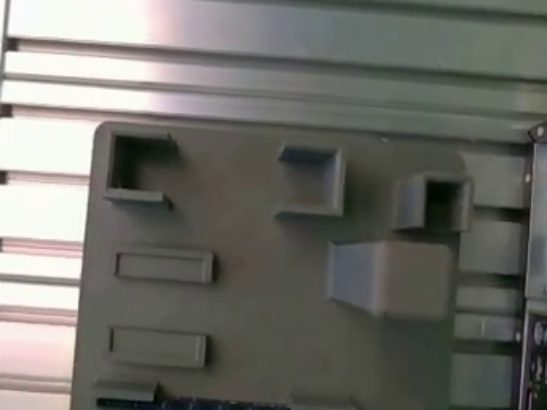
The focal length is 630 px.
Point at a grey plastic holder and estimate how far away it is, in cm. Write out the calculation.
Pixel: (265, 300)
Edges: (79, 298), (453, 327)
Size in pixels = √((453 - 79)² + (327 - 298)²) = 375 px
True size ≈ 21.7 cm
Distance = focal length · true size / size in pixels = 630 · 21.7 / 375 = 36.5 cm
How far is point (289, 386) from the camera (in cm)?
36.2
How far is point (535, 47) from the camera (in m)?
0.38
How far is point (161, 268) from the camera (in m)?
0.35
